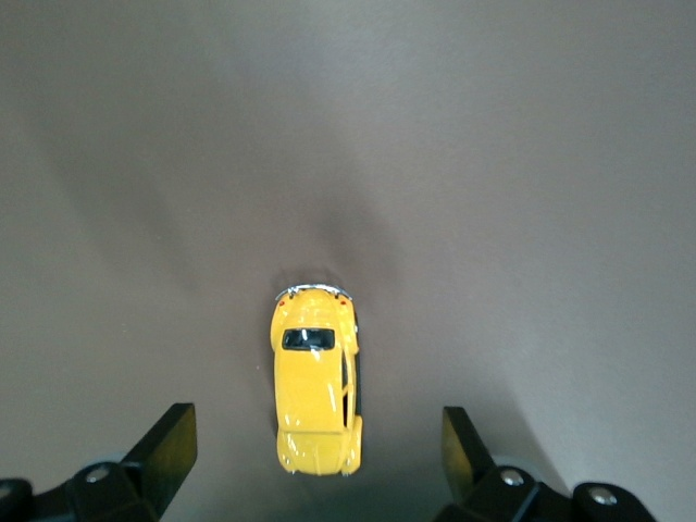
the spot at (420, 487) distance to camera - 24.8 cm.
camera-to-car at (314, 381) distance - 20.9 cm.
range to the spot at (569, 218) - 21.9 cm.
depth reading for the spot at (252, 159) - 22.6 cm.
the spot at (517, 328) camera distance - 23.0 cm.
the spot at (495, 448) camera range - 24.1 cm.
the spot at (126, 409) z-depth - 25.4 cm.
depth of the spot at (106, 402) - 25.4 cm.
